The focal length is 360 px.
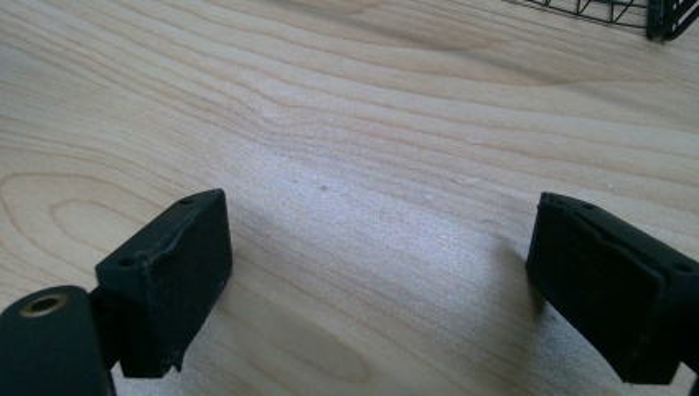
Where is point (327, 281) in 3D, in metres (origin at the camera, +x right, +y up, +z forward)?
(-0.006, -0.023, 0.099)

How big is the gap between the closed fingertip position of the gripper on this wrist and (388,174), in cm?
1.4

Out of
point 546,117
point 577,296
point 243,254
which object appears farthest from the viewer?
point 546,117

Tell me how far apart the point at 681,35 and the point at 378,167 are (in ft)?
0.449

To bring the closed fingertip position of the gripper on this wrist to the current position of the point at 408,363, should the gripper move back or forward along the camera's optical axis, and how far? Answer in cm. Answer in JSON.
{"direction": "back", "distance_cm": 2.3}

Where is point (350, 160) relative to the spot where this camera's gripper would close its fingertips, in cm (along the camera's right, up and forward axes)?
(-0.8, 1.8, 0.3)

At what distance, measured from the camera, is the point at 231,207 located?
10.8cm

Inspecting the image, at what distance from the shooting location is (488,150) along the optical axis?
0.117 metres

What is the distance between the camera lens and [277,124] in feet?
0.400

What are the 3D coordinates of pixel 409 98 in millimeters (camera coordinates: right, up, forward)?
(22, 35, 127)

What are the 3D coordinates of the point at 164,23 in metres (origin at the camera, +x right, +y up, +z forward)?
(-0.075, 0.071, 0.144)

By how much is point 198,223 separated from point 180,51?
0.309ft

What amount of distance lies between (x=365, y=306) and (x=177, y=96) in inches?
3.85

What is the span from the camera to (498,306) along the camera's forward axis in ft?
0.314

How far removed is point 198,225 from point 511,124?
0.104 m

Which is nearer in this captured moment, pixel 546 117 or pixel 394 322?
pixel 394 322

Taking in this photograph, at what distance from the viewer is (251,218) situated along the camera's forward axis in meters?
0.107

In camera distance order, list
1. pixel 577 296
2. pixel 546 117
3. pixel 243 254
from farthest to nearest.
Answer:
1. pixel 546 117
2. pixel 243 254
3. pixel 577 296

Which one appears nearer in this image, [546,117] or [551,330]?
[551,330]

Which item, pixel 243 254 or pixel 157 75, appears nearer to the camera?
pixel 243 254

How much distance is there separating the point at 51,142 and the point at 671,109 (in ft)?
0.700

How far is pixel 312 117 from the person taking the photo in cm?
12.3

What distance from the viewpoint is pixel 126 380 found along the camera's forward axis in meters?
0.078

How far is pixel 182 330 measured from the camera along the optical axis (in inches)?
2.62

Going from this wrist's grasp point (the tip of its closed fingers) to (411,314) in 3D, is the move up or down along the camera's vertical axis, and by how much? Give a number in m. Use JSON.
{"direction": "down", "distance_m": 0.024}

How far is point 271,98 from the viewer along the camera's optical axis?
127 mm
